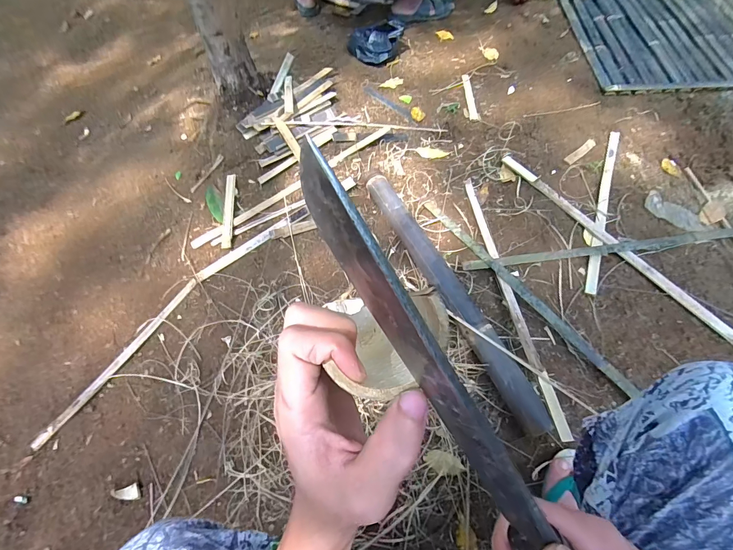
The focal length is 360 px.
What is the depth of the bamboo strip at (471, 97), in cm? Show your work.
Opposite edges: (463, 74), (475, 121)
Real size ~ 16.9 cm
Apparent size = sqrt((475 - 463)**2 + (121 - 74)**2) = 49 px
Depth = focal length * real size / apparent size = 360 * 16.9 / 49 = 124.2 cm
